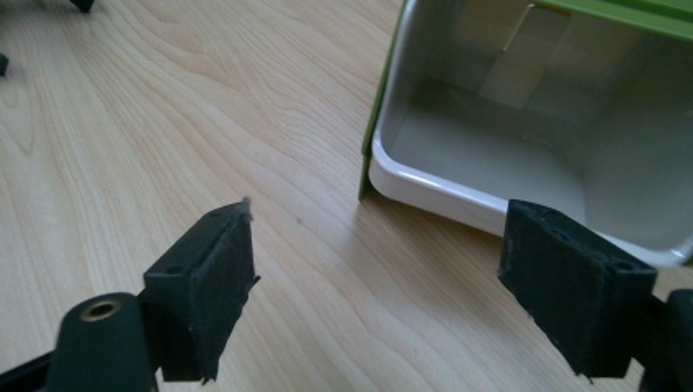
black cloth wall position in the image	black cloth wall not found
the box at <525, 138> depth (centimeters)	26
